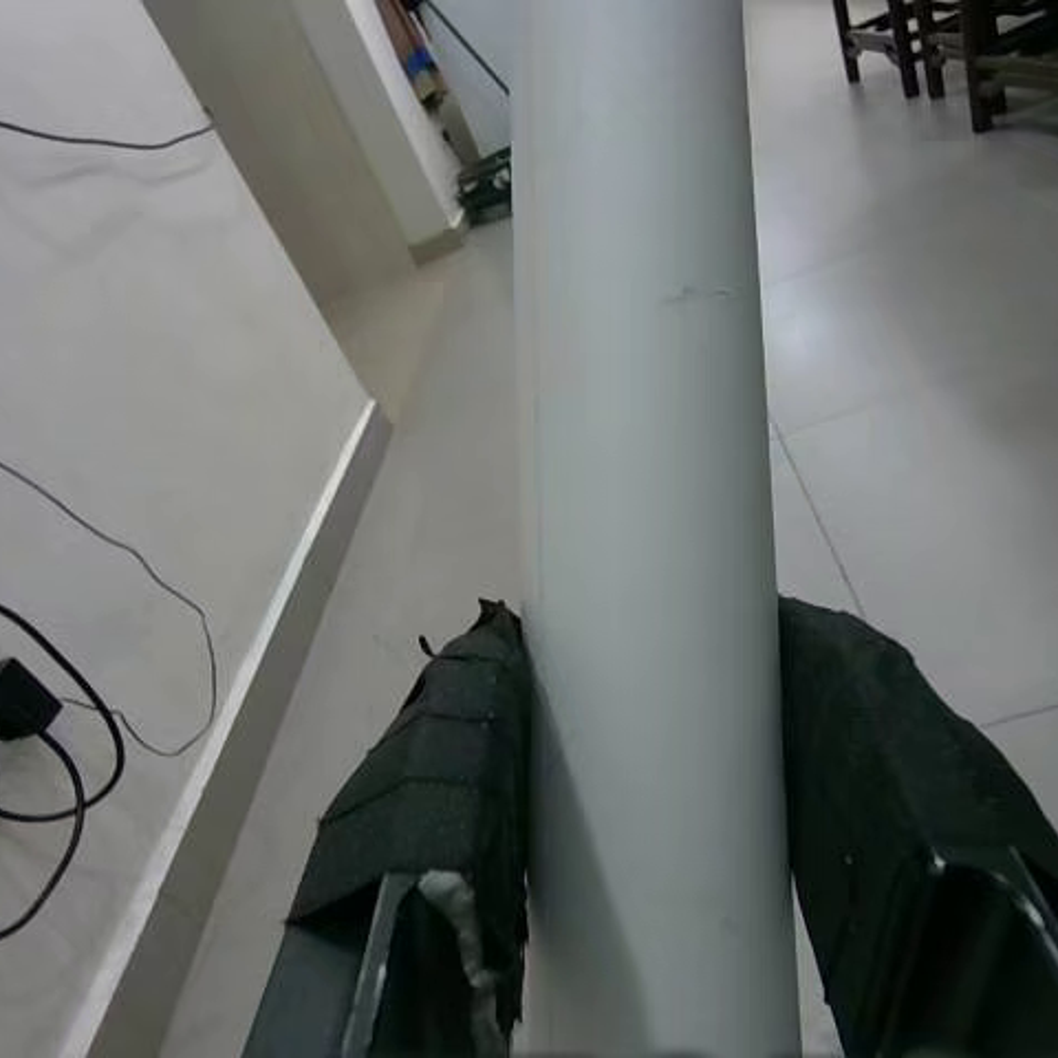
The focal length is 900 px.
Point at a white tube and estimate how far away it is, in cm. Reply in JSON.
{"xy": [660, 887], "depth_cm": 7.9}
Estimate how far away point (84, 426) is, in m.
0.89
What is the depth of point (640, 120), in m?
0.10
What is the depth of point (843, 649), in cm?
8.2
